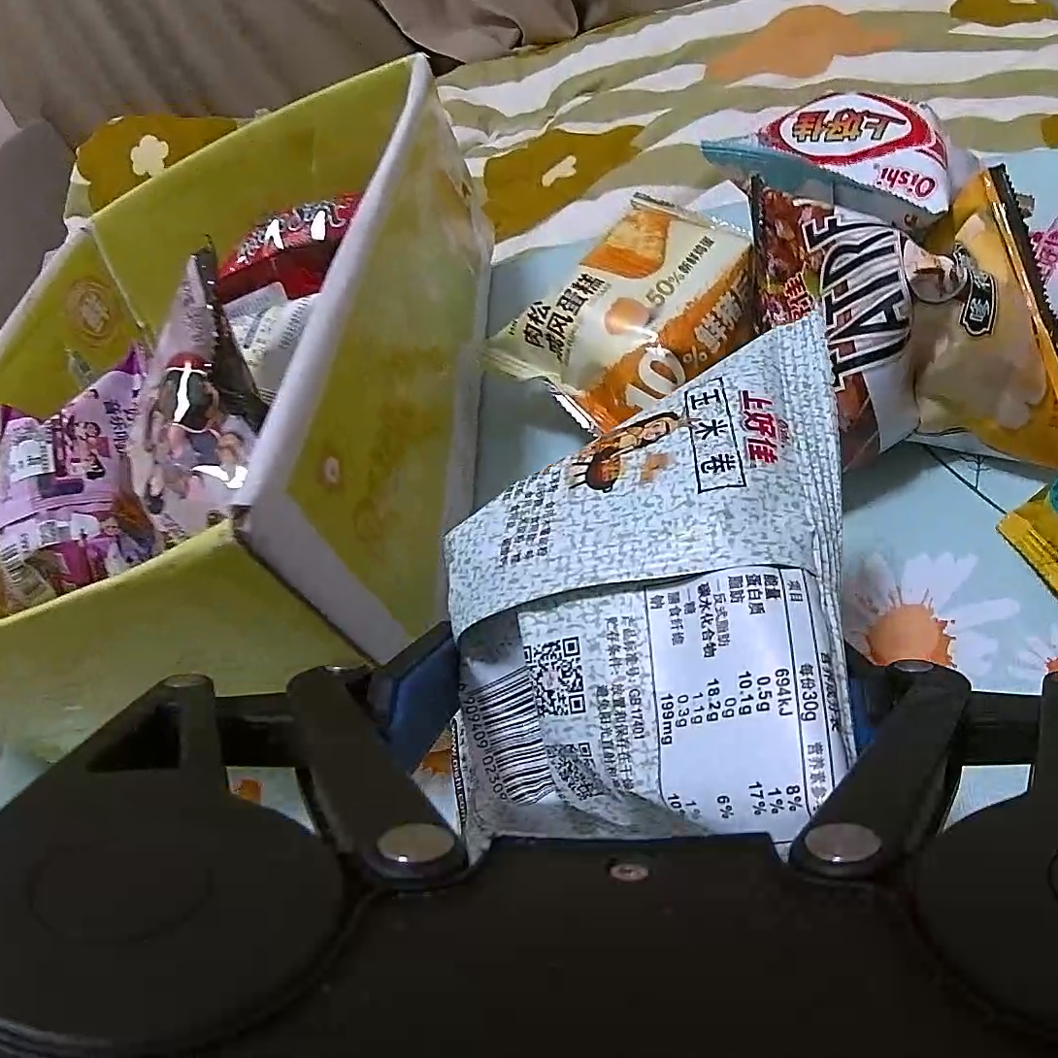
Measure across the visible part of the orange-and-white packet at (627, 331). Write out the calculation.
Actual span: about 9.3 cm
Endpoints: (558, 399), (733, 228)
Apparent span = sqrt((733 - 558)^2 + (399 - 228)^2) = 245 px
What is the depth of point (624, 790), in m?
0.109
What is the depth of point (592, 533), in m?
0.128
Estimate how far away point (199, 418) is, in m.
0.178
